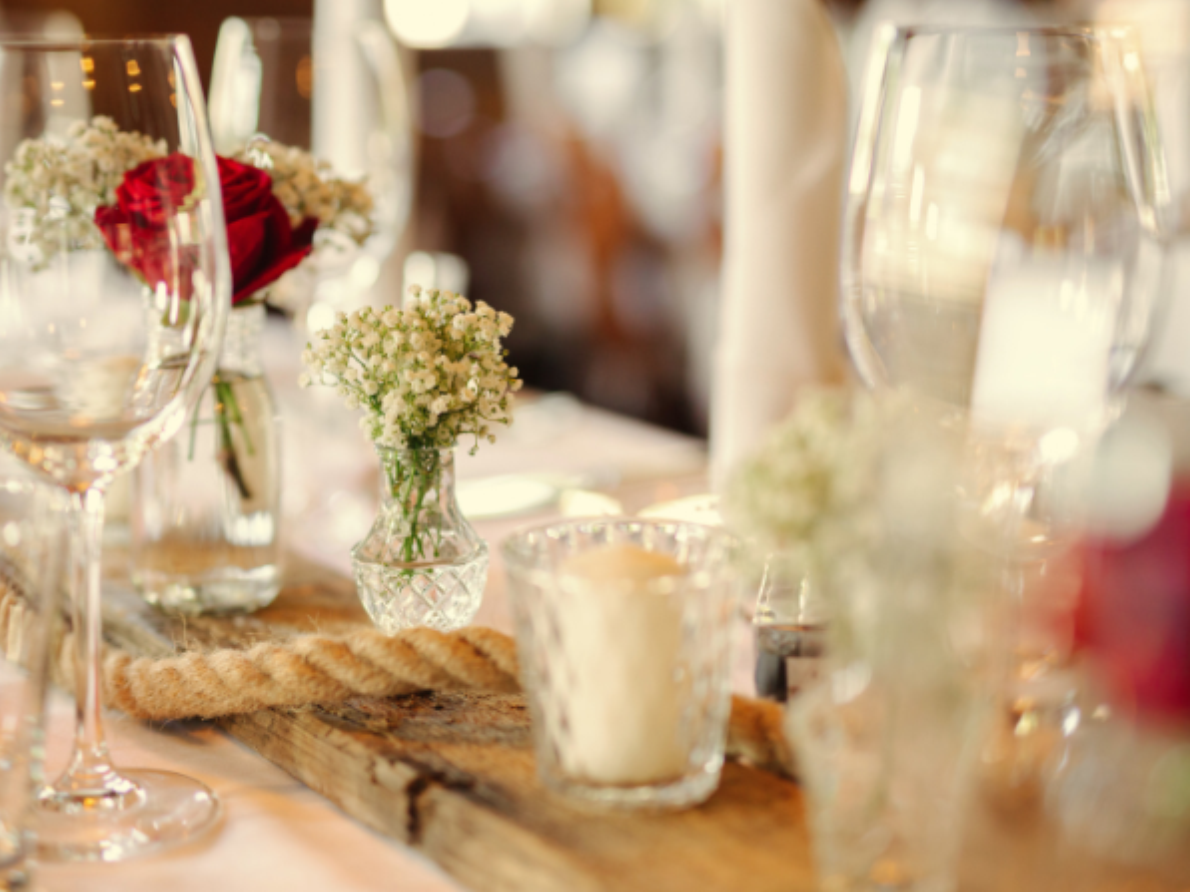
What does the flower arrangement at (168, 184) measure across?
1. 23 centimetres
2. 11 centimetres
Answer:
2
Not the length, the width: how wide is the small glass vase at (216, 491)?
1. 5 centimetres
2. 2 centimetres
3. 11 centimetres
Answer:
1
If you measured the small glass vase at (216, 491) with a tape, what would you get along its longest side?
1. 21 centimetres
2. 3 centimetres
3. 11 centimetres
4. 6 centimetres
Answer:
3
